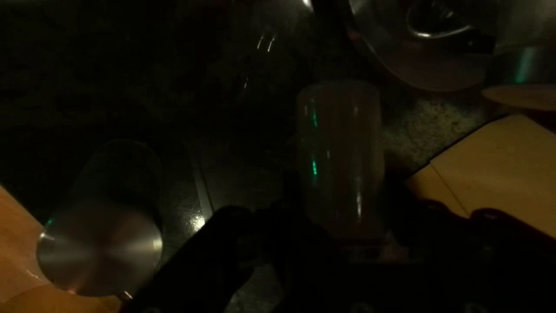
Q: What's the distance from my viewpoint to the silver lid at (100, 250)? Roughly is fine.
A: 12 centimetres.
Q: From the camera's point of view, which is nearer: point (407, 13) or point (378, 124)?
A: Point (378, 124).
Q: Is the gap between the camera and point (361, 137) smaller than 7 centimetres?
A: No.
